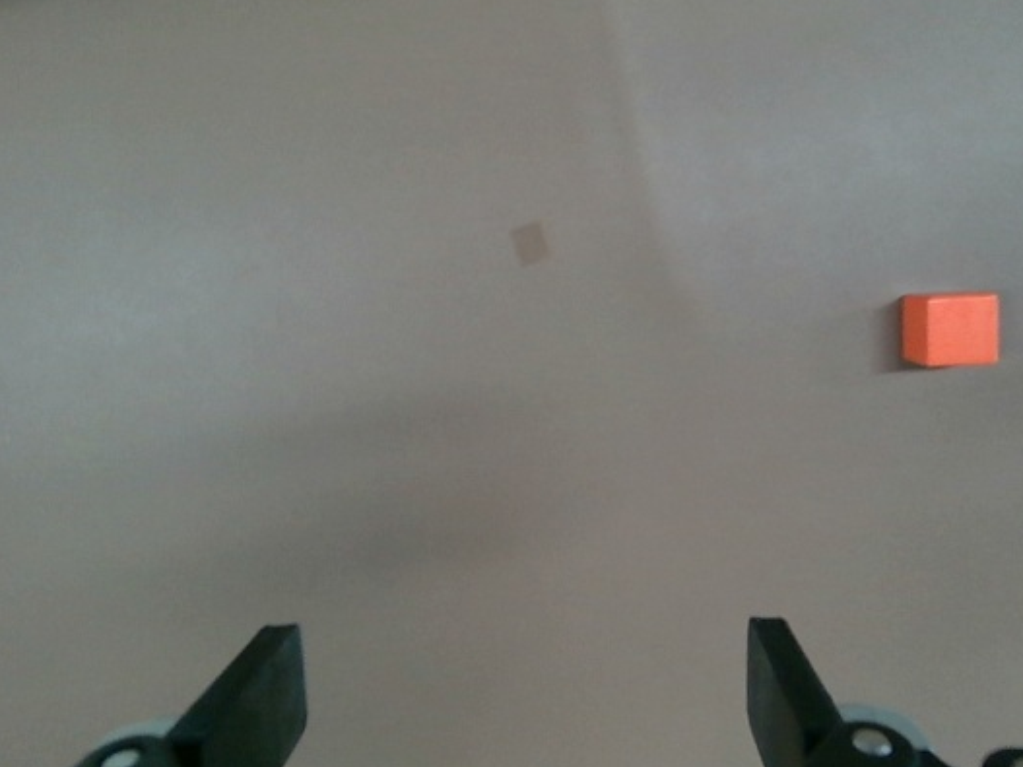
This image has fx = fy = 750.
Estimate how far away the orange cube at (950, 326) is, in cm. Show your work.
Actual size ≈ 5.0 cm
Edge pixels: (950, 294), (950, 366)
Size in pixels = 366 - 294 = 72 px
Depth = focal length · actual size / size in pixels = 750 · 5.0 / 72 = 52.1 cm
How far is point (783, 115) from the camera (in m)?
0.556
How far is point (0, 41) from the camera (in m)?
0.573
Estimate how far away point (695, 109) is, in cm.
55.8
